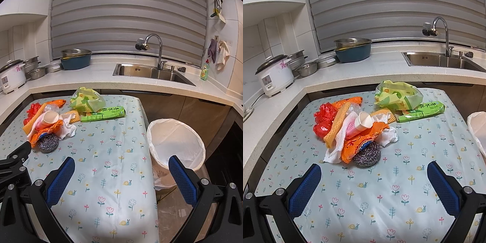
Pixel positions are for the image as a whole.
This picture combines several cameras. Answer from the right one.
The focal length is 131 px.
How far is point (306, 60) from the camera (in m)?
1.050
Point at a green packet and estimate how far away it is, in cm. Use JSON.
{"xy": [421, 112], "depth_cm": 39.7}
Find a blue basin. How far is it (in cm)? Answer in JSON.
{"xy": [353, 51], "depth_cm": 76.4}
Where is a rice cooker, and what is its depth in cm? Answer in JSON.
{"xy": [274, 74], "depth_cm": 57.4}
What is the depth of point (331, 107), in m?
0.441
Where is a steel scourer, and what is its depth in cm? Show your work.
Pixel: (367, 156)
Endpoints: (358, 166), (379, 145)
Size in pixels = sqrt((379 - 358)^2 + (166 - 145)^2) = 30 px
Real size ≈ 7.1 cm
Distance from the camera = focal length * real size / size in pixels = 131 * 7.1 / 30 = 31.0 cm
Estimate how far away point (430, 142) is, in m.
0.325
